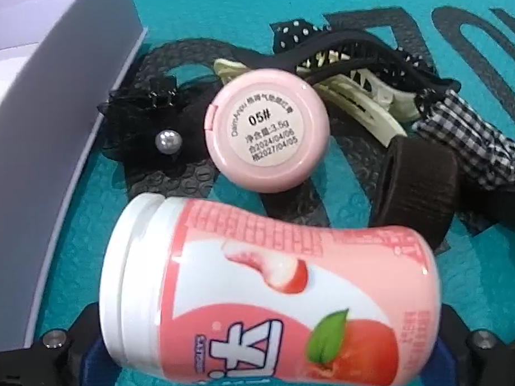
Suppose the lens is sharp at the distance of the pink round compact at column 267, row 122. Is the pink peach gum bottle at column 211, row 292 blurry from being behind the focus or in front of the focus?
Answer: In front of the focus.
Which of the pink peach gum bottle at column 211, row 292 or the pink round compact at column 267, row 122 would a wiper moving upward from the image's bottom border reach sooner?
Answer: The pink peach gum bottle.
